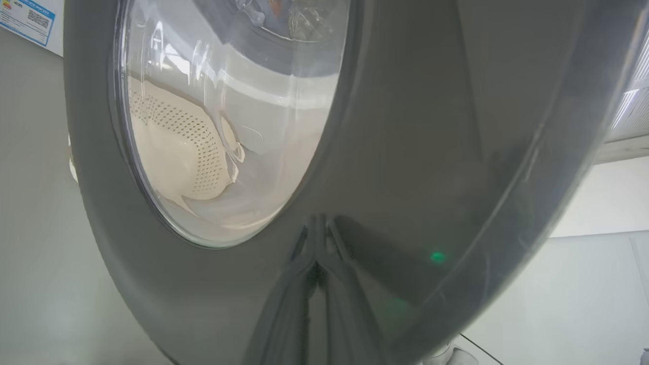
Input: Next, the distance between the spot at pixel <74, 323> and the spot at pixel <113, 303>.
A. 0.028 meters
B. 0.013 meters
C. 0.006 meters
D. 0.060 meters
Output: D
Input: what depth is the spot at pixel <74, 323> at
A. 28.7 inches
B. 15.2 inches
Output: B
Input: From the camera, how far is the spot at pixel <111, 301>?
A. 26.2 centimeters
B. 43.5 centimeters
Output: B
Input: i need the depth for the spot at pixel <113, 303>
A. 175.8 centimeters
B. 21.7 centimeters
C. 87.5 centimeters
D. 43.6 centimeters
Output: D
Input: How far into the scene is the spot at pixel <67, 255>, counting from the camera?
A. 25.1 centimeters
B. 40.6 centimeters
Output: B
